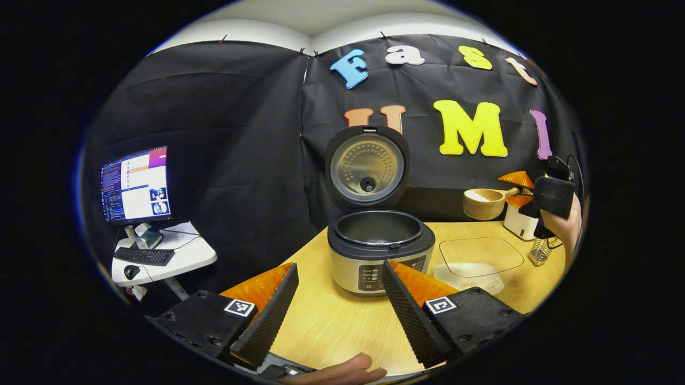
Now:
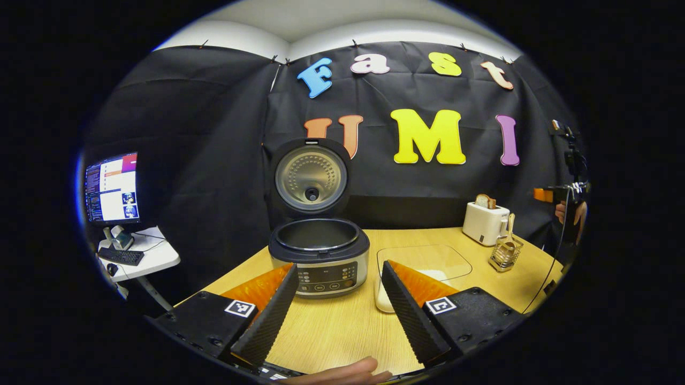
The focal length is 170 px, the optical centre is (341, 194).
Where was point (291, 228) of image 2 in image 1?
[349, 221]
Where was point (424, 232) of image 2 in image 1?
[468, 225]
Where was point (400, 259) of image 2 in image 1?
[450, 253]
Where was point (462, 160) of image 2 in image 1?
[504, 153]
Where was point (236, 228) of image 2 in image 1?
[275, 221]
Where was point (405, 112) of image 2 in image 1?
[447, 103]
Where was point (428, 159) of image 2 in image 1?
[473, 151]
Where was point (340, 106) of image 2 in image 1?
[380, 96]
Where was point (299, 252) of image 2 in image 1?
[363, 247]
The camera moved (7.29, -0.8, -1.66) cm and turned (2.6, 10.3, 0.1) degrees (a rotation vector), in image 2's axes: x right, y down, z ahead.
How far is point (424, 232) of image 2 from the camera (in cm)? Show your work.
Match in image 1: (468, 225)
Lens distortion: too large to triangulate
Depth by eye ≈ 68.0 cm
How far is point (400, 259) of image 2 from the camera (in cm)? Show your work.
Match in image 1: (450, 253)
Lens distortion: too large to triangulate
Depth by eye ≈ 47.0 cm
